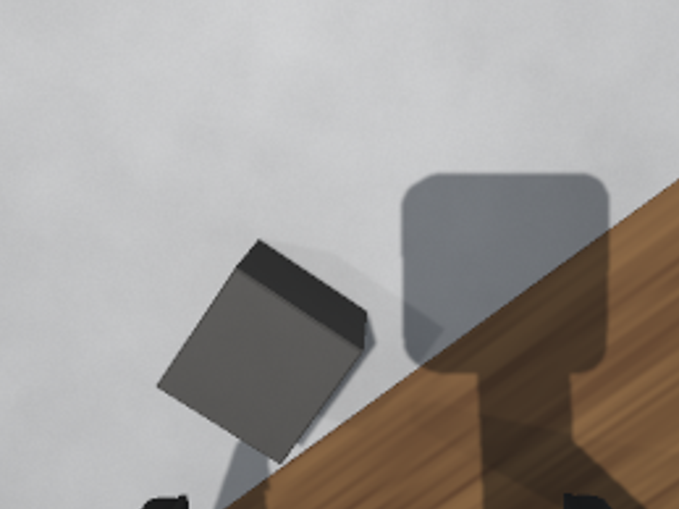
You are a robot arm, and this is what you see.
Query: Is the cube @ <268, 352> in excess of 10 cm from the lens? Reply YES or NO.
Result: YES
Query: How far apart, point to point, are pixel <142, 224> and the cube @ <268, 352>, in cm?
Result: roughly 5.8 cm
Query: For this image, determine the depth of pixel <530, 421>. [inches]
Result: 9.0 in or so.
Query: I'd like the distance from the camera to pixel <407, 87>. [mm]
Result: Approximately 213 mm.
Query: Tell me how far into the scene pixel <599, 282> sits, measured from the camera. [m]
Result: 0.219 m from the camera.
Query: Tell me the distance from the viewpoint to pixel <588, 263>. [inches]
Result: 8.6 in, roughly.
